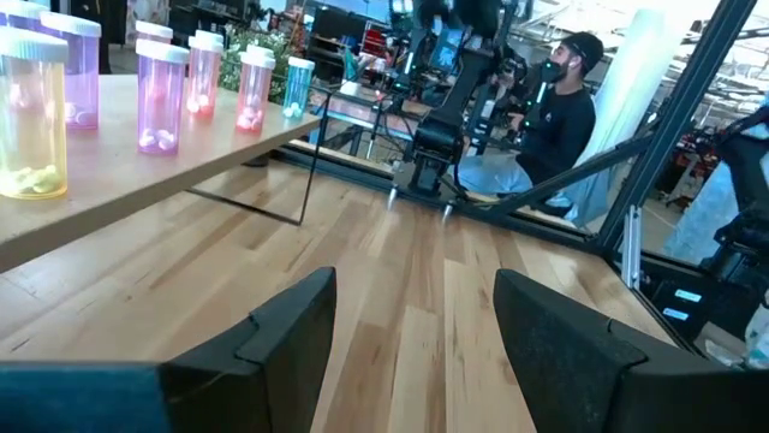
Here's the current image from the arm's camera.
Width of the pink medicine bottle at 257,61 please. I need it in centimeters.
2.3
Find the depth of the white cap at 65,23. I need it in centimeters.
21.0
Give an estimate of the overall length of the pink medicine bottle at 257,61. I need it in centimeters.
6.4
